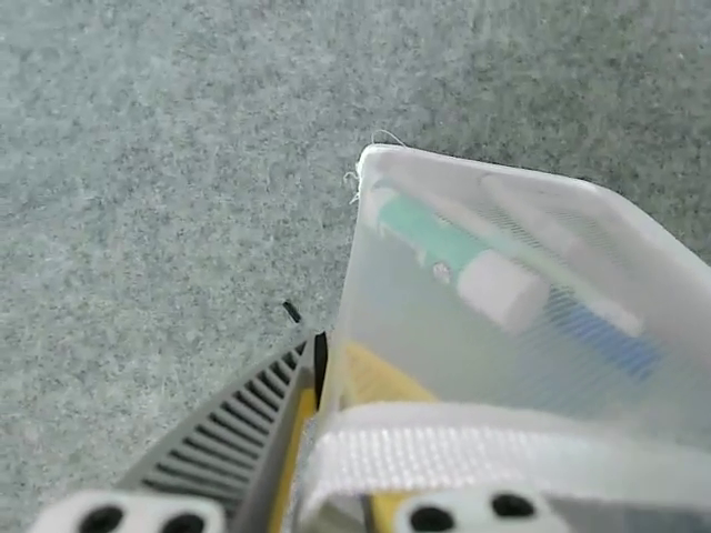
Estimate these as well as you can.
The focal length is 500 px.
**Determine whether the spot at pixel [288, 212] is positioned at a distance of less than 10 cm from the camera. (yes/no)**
no

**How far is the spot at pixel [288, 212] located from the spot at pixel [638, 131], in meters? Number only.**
0.180

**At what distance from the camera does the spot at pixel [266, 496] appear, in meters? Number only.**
0.069

